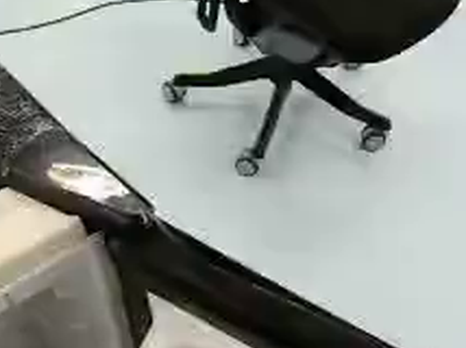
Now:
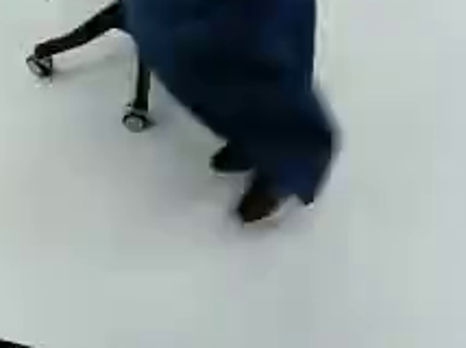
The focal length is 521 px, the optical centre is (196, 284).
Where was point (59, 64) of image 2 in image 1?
[192, 96]
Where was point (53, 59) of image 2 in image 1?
[187, 91]
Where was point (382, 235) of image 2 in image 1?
[458, 344]
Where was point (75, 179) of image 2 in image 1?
[175, 199]
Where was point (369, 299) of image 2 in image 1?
out of view
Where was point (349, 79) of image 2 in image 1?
[458, 192]
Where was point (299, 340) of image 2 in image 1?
out of view
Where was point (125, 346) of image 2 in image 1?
out of view
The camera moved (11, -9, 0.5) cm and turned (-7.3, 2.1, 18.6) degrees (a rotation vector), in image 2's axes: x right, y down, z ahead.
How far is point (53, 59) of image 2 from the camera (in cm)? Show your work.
In image 1: (187, 91)
Lens distortion: small
With the camera's turn undone = (187, 91) rotated by (7.3, -2.1, -18.6) degrees = (91, 29)
Shift in x = 91 - 53 = 38 px
Pixels from centre = 91 - 196 = -105 px
Depth = (focal length · move right - pixels from centre · move ahead) / shift = (521 · 11 - (-105) · 0.5) / 38 = (5731 - (-52.5)) / 38 = 5783.5 / 38 = 152.2 cm
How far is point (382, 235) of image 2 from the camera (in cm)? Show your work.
In image 1: (458, 344)
Lens distortion: small
With the camera's turn undone = (458, 344) rotated by (7.3, -2.1, -18.6) degrees = (430, 196)
Shift in x = 430 - 382 = 48 px
Pixels from centre = 430 - 196 = 234 px
Depth = (focal length · move right - pixels from centre · move ahead) / shift = (521 · 11 - 234 · 0.5) / 48 = (5731 - 117) / 48 = 5614 / 48 = 117.0 cm
